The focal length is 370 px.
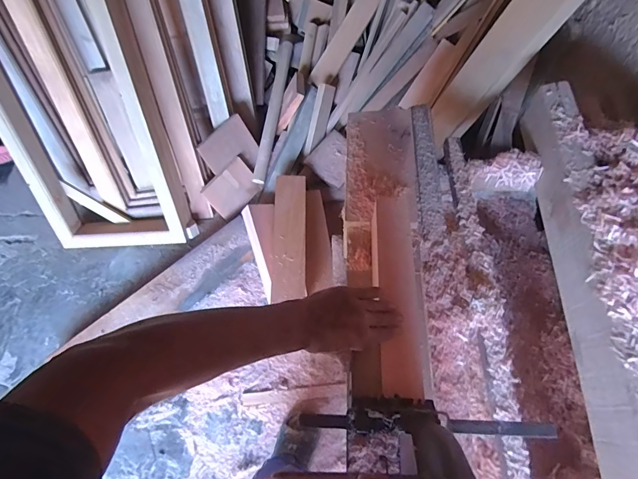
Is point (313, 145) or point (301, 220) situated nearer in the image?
point (301, 220)

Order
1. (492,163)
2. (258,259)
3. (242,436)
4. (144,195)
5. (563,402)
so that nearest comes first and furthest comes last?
1. (492,163)
2. (563,402)
3. (242,436)
4. (258,259)
5. (144,195)

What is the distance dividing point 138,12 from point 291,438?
4.466ft

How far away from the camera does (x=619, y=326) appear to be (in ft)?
1.973

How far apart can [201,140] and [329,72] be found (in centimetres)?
57.8

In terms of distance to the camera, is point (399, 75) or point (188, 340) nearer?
point (188, 340)

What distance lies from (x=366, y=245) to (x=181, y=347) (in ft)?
1.512

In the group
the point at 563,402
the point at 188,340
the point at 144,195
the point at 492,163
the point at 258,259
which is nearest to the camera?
the point at 188,340

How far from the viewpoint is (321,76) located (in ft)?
4.893

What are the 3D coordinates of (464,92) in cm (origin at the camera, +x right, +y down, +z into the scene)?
(41.5, -41.7, 106.2)

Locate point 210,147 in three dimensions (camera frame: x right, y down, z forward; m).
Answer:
(-0.403, -0.342, 1.378)

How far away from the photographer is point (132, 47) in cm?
108.7

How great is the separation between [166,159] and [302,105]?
1.814ft

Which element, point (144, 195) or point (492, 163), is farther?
point (144, 195)

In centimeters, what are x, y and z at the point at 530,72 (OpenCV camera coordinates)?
(69.7, -55.1, 123.5)

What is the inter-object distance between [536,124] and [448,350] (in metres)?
0.536

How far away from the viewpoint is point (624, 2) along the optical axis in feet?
3.047

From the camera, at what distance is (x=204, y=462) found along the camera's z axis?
115.1 cm

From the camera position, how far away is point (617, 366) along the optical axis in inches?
23.22

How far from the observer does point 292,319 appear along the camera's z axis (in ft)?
1.371

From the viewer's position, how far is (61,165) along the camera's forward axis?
1.429 meters

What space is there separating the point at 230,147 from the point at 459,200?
2.995 ft

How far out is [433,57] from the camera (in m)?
1.294
